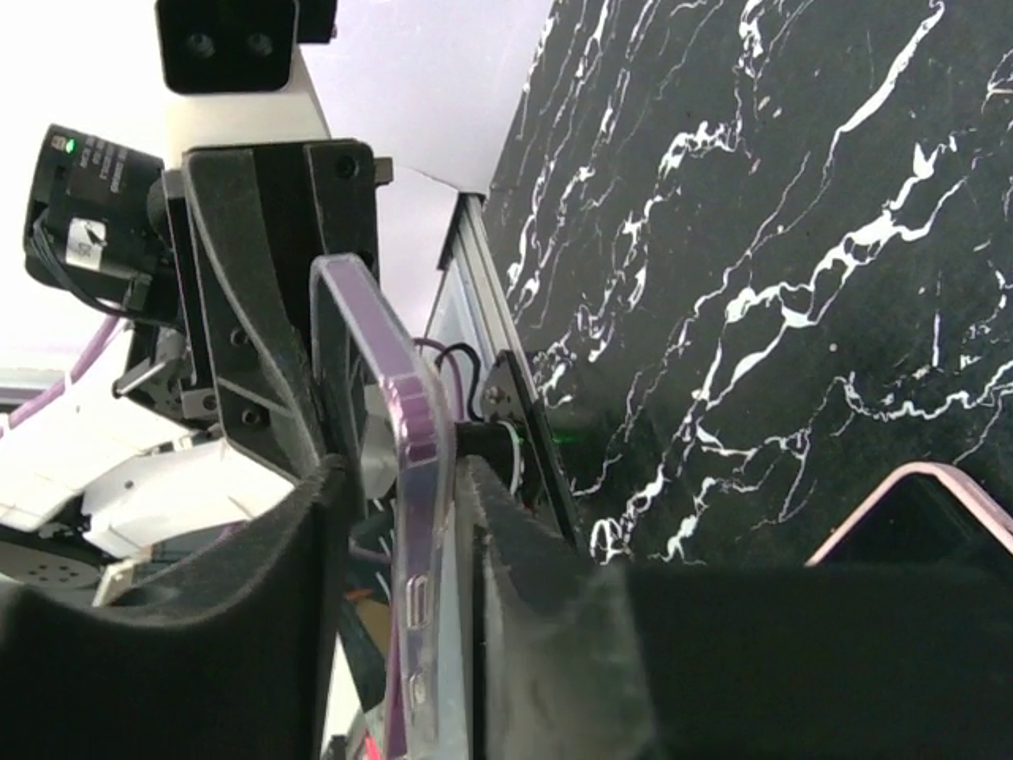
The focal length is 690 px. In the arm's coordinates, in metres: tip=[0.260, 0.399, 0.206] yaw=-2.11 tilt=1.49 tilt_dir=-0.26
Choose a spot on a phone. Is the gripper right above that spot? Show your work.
Phone: at (926, 518)
Spot straight below the gripper: (984, 510)
Gap right in the picture ≈ -0.019 m
Gap up in the picture ≈ 0.002 m
Picture right, in the arm's axes = (cos(yaw), sin(yaw)) = (cos(-2.11), sin(-2.11)) = (-0.513, -0.858)
Picture up, in the arm's axes = (-sin(yaw), cos(yaw)) = (0.858, -0.513)
Move = gap right · picture right + gap up · picture up = -0.019 · (-0.513, -0.858) + 0.002 · (0.858, -0.513) = (0.011, 0.015) m
Target = tip + move = (0.260, 0.399) + (0.011, 0.015) = (0.271, 0.414) m
Distance to move = √(0.011² + 0.015²) = 0.019 m
Lined up (within 0.02 m)? 0.019 < 0.02, so yes
